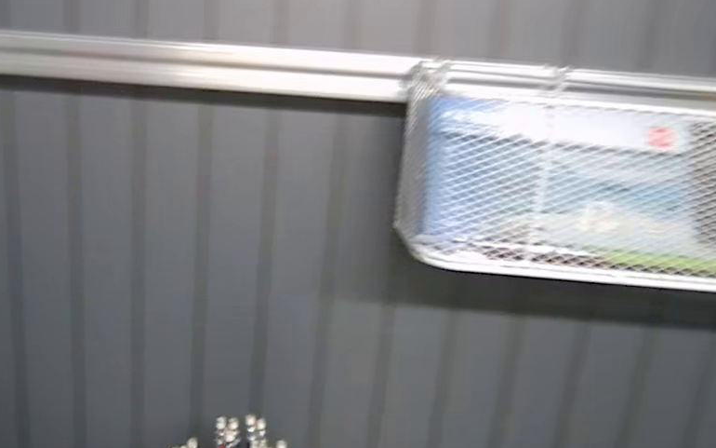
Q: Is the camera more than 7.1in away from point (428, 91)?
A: Yes.
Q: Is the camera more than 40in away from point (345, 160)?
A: No.
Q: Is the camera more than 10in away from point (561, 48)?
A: Yes.
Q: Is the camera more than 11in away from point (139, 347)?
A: Yes.
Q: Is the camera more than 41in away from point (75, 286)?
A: No.
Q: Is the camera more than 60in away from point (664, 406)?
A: No.
